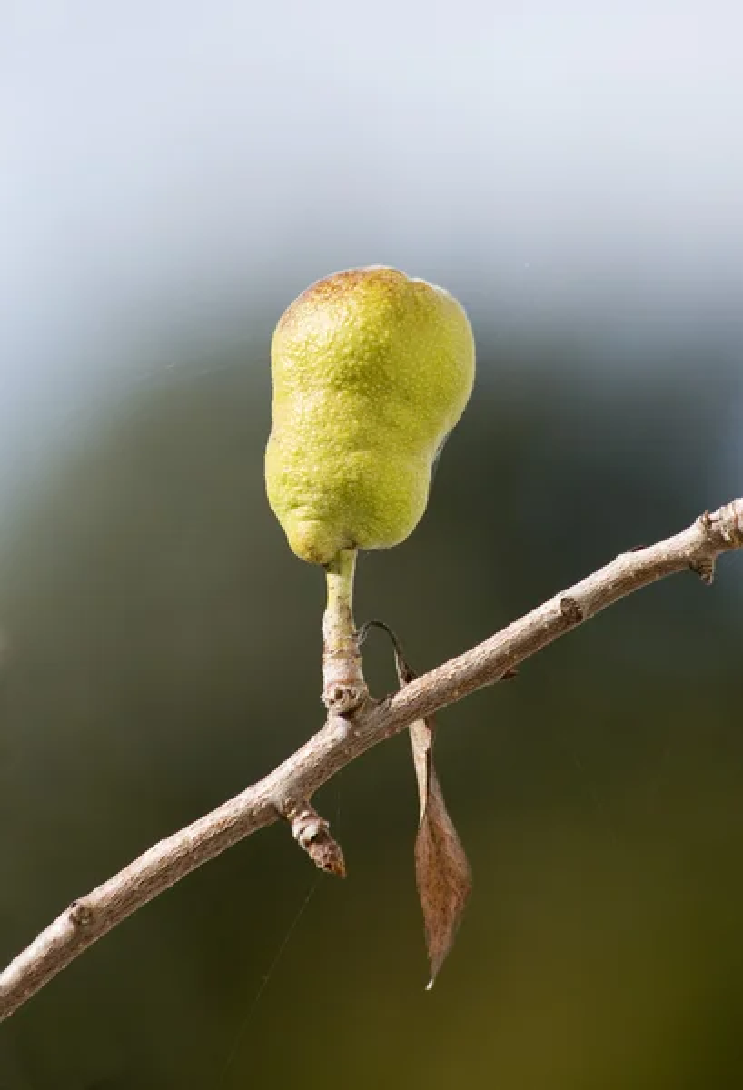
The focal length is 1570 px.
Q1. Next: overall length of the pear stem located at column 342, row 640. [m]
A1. 0.016 meters

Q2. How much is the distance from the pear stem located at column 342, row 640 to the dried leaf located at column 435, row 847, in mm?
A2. 26 millimeters

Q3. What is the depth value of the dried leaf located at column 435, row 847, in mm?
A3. 166 millimeters

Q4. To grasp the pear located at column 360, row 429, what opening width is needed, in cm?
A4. 1.7 centimeters

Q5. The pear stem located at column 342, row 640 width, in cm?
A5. 0.3 centimeters

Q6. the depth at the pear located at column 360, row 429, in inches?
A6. 6.1 inches

